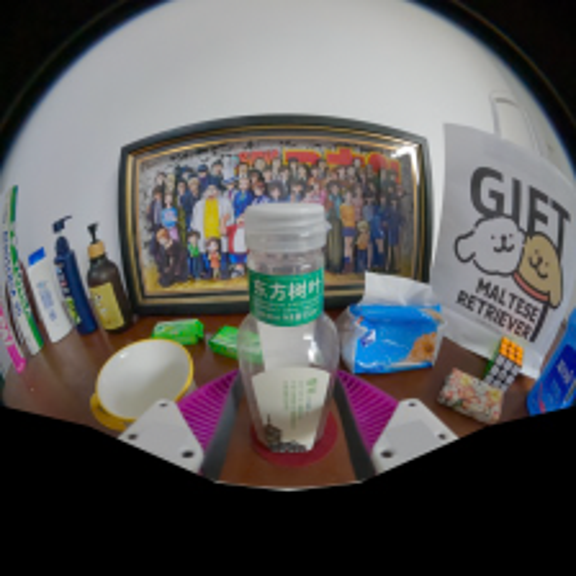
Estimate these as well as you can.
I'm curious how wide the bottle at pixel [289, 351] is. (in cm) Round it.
Around 5 centimetres.
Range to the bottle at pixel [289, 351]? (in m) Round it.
Around 0.11 metres.
